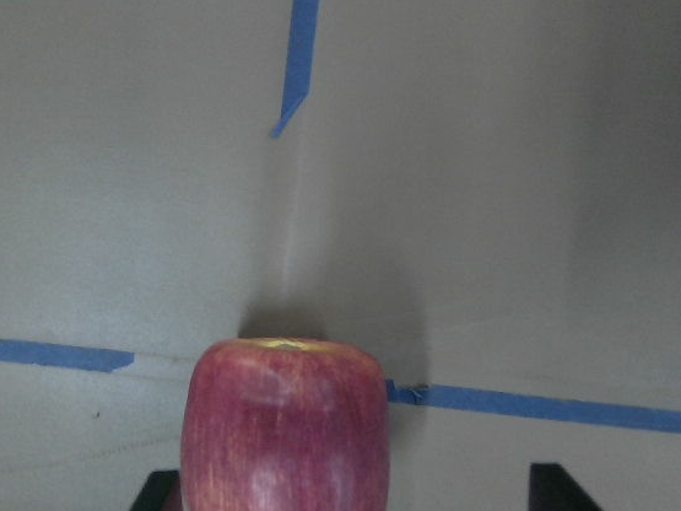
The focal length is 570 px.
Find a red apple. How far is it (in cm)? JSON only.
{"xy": [286, 430], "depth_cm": 17.6}
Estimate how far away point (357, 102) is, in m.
0.226
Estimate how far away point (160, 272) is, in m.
0.236
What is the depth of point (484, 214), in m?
0.231
